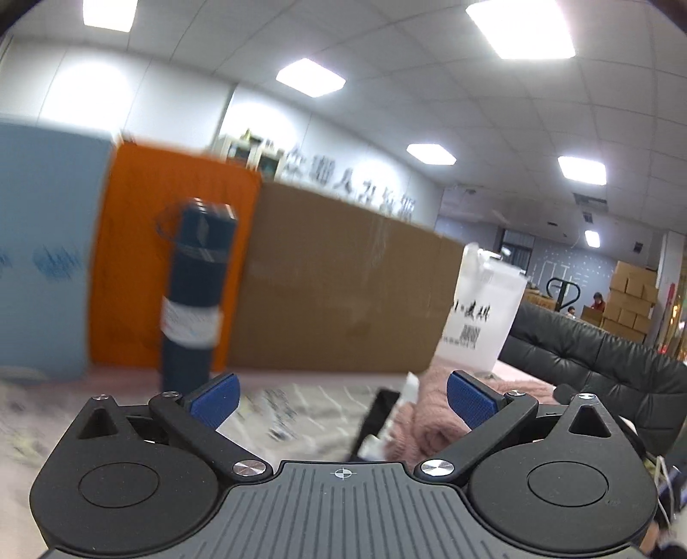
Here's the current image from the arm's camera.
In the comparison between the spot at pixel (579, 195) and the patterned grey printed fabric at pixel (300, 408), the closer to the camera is the patterned grey printed fabric at pixel (300, 408).
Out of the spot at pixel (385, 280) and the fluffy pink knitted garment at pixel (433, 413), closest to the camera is the fluffy pink knitted garment at pixel (433, 413).
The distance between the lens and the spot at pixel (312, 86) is ten feet.
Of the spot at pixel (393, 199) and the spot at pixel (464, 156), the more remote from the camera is the spot at pixel (393, 199).
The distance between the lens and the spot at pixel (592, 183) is ten feet.
